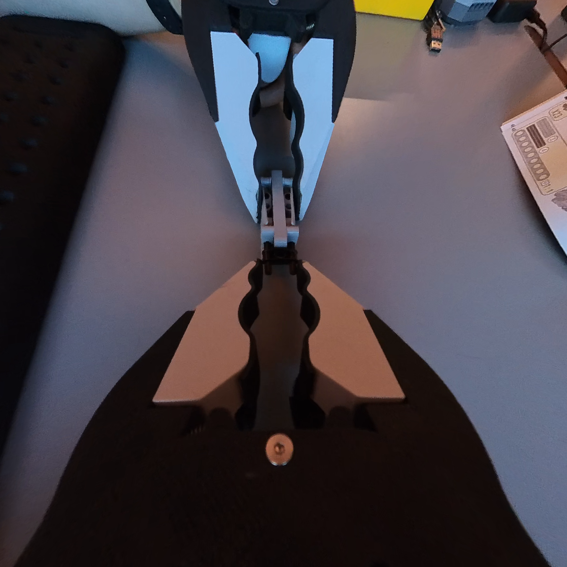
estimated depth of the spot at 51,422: 0.121 meters
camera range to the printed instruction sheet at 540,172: 0.208 meters
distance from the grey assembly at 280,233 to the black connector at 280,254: 0.014 meters
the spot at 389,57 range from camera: 0.272 meters
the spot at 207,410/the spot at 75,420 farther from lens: The spot at 75,420
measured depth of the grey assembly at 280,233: 0.146 meters
